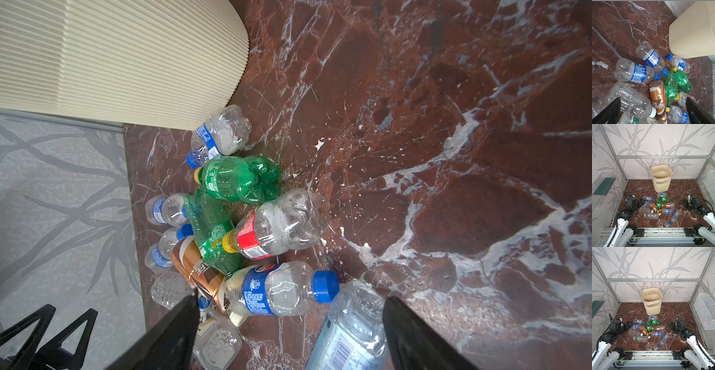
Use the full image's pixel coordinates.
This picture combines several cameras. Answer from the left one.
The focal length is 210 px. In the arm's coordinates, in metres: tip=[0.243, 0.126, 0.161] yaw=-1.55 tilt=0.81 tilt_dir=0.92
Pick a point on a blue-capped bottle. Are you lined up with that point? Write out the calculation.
Blue-capped bottle: at (278, 288)
Spot straight below the gripper: (381, 239)
Offset right in the picture ≈ -0.096 m
Offset up in the picture ≈ -0.057 m
Picture right, in the arm's axes = (cos(yaw), sin(yaw)) = (cos(-1.55), sin(-1.55)) = (0.021, -1.000)
Picture up, in the arm's axes = (-sin(yaw), cos(yaw)) = (1.000, 0.021)
Move = offset right * picture right + offset up * picture up = -0.096 * (0.021, -1.000) + (-0.057) * (1.000, 0.021) = (-0.059, 0.095) m
Goal = tip + move = (0.243, 0.126) + (-0.059, 0.095) = (0.184, 0.221) m
Distance to move = sqrt((-0.059)^2 + 0.095^2) = 0.112 m
Lined up (within 0.02 m)? 0.112 >= 0.02, so no
